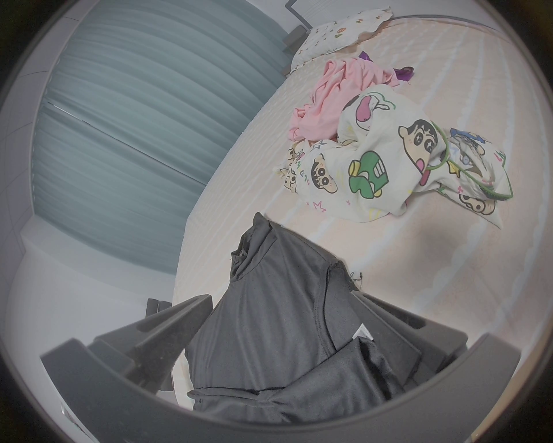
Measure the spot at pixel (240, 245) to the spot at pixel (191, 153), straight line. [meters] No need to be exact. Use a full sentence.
The real-world distance between the spot at pixel (240, 245) and the spot at pixel (191, 153) is approximately 1.36 meters.
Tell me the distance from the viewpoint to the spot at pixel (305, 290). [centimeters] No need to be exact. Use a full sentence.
The spot at pixel (305, 290) appears at a camera distance of 19 centimeters.
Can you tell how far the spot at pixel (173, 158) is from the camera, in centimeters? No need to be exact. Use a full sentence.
The camera is separated from the spot at pixel (173, 158) by 119 centimeters.
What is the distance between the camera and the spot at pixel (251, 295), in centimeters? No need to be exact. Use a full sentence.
Relative to the camera, the spot at pixel (251, 295) sits at a depth of 27 centimeters.
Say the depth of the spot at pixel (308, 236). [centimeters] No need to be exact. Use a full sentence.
The spot at pixel (308, 236) appears at a camera distance of 23 centimeters.
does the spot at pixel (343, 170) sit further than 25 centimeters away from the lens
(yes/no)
no
